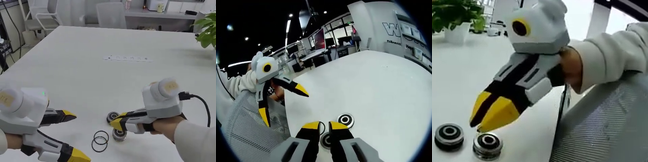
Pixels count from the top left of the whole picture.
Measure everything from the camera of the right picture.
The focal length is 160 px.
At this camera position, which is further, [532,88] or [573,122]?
[573,122]

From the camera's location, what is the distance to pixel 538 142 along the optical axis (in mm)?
266

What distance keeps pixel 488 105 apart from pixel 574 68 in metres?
0.143

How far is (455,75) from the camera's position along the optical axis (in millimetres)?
412

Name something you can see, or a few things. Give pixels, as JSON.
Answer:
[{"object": "mesh chair seat", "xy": [625, 159]}]

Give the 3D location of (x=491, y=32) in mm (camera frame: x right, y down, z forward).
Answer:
(-396, -428, 1342)

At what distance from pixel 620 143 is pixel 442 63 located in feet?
1.778

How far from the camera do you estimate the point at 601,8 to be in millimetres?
5001

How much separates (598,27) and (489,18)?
346.0cm

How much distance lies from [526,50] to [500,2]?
5.895m

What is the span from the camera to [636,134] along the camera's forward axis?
183 millimetres

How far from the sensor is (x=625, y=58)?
284 mm

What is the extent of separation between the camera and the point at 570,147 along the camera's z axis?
0.890 ft

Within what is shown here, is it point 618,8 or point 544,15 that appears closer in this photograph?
point 544,15

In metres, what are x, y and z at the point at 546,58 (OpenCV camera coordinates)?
(0.009, -0.029, 0.213)

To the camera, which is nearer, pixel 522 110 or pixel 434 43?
pixel 522 110

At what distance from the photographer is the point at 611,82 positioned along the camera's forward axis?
12.70 inches

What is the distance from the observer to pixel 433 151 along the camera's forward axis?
169mm
